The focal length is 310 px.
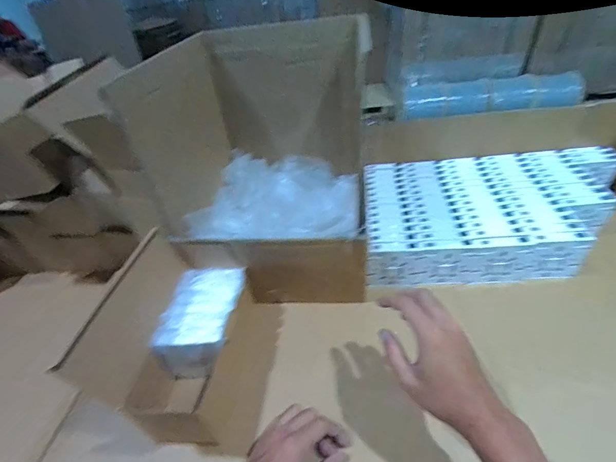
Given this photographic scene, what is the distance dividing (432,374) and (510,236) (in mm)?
333

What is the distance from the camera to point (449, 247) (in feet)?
1.662

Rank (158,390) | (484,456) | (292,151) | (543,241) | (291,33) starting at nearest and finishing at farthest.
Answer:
1. (484,456)
2. (158,390)
3. (543,241)
4. (291,33)
5. (292,151)

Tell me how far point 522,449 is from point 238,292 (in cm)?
35.1

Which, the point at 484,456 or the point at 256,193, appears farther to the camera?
the point at 256,193

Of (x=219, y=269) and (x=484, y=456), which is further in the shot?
(x=219, y=269)

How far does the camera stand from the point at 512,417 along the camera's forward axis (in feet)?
0.896

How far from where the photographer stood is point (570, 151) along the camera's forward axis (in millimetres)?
679

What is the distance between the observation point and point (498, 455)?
257mm

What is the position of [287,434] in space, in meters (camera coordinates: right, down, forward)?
(-0.022, 0.224, 0.345)

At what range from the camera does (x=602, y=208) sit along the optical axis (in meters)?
0.540

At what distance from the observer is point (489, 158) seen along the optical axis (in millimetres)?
694

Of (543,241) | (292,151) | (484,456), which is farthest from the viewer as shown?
(292,151)

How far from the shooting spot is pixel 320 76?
2.032 ft

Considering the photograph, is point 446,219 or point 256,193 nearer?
point 446,219

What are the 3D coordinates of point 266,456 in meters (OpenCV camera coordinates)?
(-0.043, 0.236, 0.328)

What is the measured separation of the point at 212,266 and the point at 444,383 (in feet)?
1.143

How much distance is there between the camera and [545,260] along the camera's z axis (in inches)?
20.29

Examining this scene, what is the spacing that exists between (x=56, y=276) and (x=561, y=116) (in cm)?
110.3

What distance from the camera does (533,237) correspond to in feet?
1.655

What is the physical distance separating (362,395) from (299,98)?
1.836 ft

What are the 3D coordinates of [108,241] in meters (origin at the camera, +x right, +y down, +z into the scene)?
(-0.462, 0.025, 0.726)

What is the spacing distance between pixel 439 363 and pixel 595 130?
2.307 feet
